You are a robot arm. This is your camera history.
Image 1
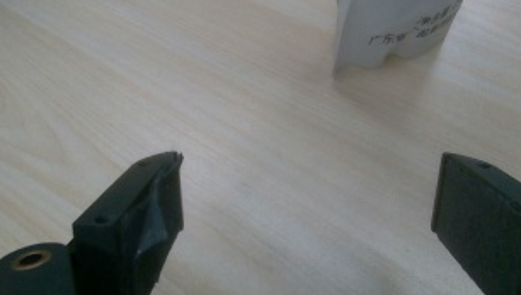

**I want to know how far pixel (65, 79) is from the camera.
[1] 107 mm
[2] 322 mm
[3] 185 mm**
[3] 185 mm

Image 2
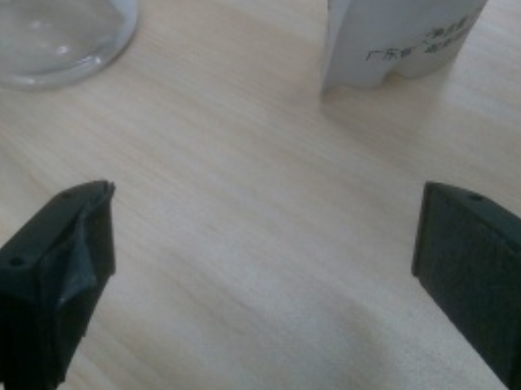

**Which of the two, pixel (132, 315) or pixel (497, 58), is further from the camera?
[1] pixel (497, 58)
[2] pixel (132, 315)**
[1] pixel (497, 58)

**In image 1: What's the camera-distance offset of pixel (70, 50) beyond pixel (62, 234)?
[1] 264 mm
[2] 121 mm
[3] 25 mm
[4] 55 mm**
[4] 55 mm

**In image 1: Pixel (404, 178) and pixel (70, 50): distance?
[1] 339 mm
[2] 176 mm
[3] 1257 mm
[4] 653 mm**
[2] 176 mm

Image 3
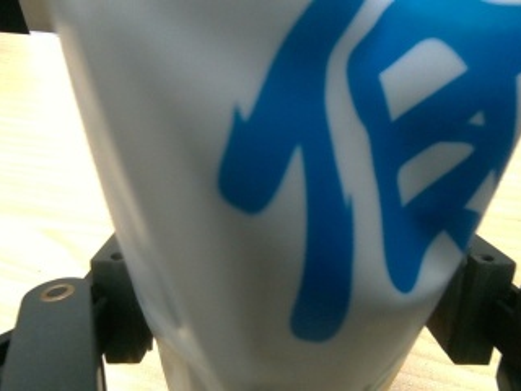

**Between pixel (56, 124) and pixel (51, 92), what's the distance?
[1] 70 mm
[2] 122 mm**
[1] 70 mm

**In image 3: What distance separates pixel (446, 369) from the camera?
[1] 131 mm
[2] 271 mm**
[1] 131 mm

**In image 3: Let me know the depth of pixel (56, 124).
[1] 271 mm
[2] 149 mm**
[1] 271 mm

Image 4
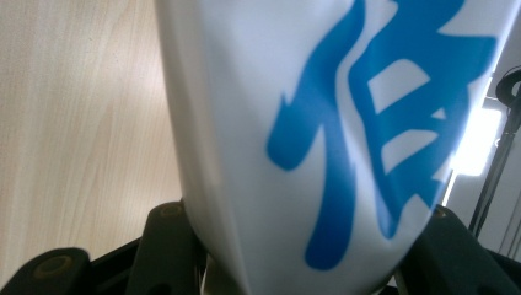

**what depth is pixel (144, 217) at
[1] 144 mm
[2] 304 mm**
[2] 304 mm

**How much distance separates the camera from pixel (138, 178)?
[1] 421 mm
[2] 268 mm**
[2] 268 mm

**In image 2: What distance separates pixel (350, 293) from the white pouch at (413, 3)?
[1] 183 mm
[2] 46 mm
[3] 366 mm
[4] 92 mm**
[4] 92 mm

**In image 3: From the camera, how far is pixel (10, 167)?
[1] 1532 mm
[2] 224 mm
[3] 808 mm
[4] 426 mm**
[2] 224 mm

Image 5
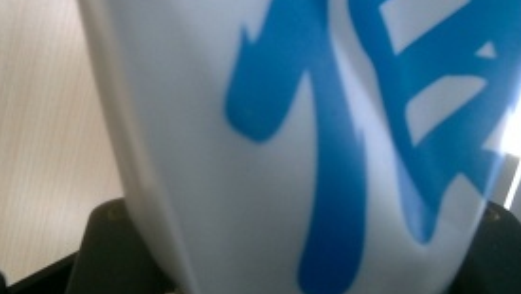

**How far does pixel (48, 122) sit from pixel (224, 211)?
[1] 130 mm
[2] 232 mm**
[2] 232 mm

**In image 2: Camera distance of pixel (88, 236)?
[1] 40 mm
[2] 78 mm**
[2] 78 mm

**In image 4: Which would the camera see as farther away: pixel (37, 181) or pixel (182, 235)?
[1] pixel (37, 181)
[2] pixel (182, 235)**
[1] pixel (37, 181)

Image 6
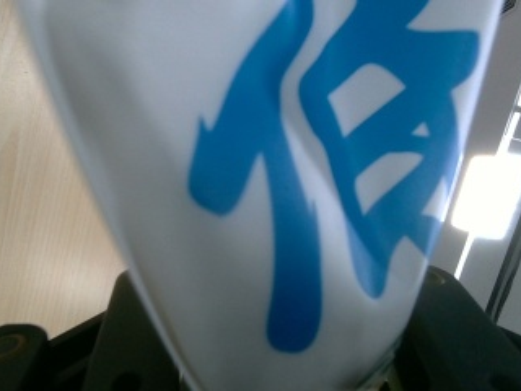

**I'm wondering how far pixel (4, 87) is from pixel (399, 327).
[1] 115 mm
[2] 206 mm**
[2] 206 mm

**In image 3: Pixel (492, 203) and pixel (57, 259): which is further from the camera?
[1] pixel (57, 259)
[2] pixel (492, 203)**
[2] pixel (492, 203)

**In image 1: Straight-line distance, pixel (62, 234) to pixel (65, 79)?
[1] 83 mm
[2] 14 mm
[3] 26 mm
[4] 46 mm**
[1] 83 mm

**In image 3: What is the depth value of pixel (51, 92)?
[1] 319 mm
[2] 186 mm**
[1] 319 mm

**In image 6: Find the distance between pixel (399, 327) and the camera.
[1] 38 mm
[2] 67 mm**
[2] 67 mm

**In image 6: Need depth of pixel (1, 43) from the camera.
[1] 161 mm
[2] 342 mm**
[1] 161 mm

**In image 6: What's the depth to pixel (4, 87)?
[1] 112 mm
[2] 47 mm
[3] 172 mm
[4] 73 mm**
[3] 172 mm

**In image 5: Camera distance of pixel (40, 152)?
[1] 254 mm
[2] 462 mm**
[1] 254 mm

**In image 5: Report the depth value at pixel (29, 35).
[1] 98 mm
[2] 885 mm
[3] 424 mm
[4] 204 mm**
[4] 204 mm

